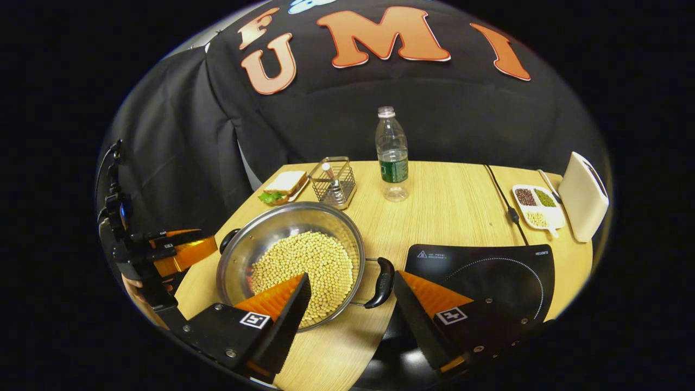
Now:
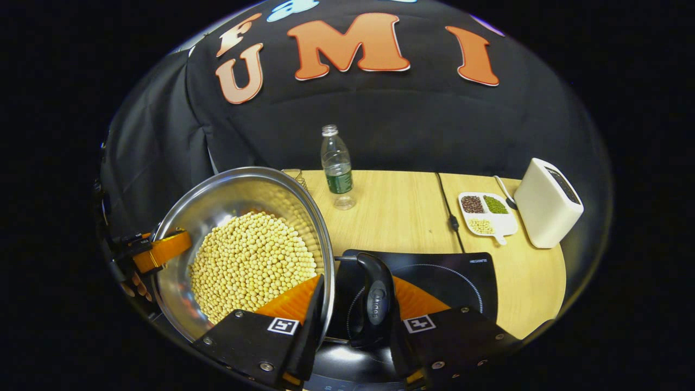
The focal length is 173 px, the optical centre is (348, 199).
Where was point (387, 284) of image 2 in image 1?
on the gripper
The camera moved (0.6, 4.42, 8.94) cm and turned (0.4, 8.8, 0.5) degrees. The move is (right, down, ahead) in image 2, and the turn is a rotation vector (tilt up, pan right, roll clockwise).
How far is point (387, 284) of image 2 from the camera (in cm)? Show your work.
In image 1: it moves with the camera, so can't triangulate
Depth ≈ 10.8 cm
